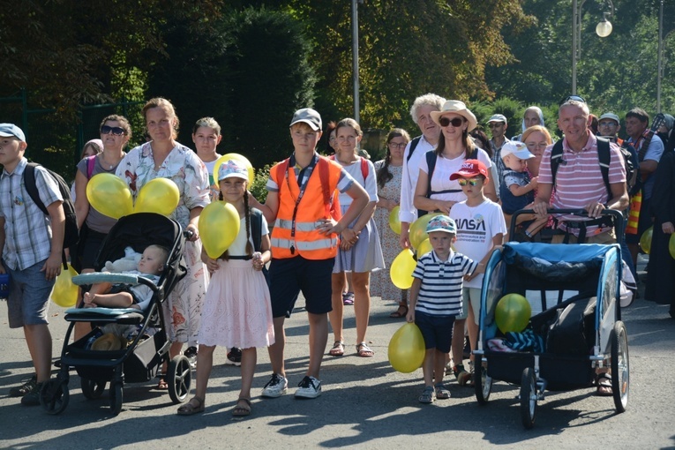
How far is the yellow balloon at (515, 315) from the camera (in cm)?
702.0
